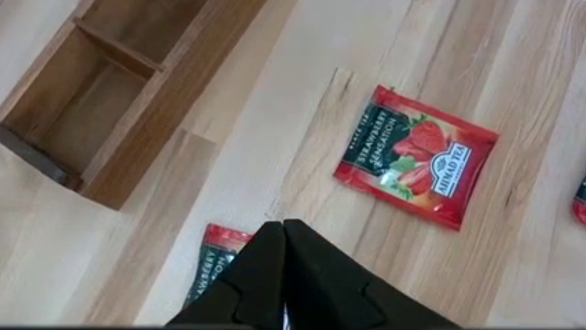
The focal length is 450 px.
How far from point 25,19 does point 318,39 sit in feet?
0.72

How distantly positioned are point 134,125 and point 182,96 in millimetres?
45

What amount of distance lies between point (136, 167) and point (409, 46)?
0.618ft

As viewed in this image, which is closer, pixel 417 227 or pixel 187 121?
pixel 417 227

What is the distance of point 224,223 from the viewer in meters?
0.27

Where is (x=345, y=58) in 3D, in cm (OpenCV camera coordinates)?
(3.3, -6.9, 29.4)

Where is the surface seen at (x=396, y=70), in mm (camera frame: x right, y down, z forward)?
(65, -59, 290)

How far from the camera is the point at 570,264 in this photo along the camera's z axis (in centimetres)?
25.5

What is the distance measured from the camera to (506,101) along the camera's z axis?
0.925 feet

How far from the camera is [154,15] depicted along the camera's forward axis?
0.30m

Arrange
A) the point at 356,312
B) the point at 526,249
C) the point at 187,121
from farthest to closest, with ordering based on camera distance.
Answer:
1. the point at 187,121
2. the point at 526,249
3. the point at 356,312

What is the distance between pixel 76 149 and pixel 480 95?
0.843ft

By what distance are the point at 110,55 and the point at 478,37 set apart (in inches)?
9.27

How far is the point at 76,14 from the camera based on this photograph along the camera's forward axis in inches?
10.10

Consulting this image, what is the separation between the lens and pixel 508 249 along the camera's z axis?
25.9 centimetres

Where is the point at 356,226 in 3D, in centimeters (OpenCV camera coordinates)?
(3.6, 3.6, 26.5)

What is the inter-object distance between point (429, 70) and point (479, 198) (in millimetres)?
84

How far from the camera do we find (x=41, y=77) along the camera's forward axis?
252 mm

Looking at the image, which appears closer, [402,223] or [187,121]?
[402,223]

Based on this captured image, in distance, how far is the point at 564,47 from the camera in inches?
11.41

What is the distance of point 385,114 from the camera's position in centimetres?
28.0

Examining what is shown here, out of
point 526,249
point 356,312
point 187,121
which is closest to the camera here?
point 356,312

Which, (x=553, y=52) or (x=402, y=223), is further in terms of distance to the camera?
(x=553, y=52)
